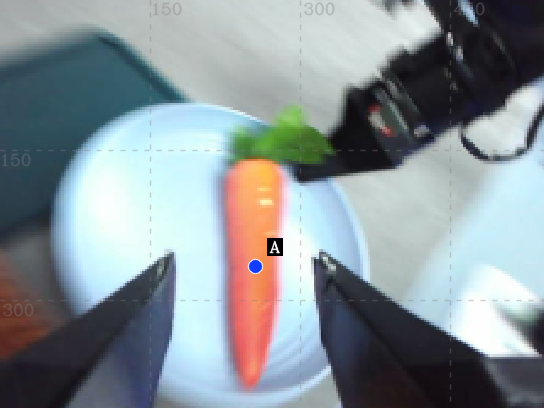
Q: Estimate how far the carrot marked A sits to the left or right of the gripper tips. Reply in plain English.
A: The left/right gap between the gripper fingers and the carrot marked A measures 0.2 in right.
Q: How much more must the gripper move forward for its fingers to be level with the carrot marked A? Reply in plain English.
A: Along where the gripper points, the separation between its tips and the carrot marked A is 5.6 in.
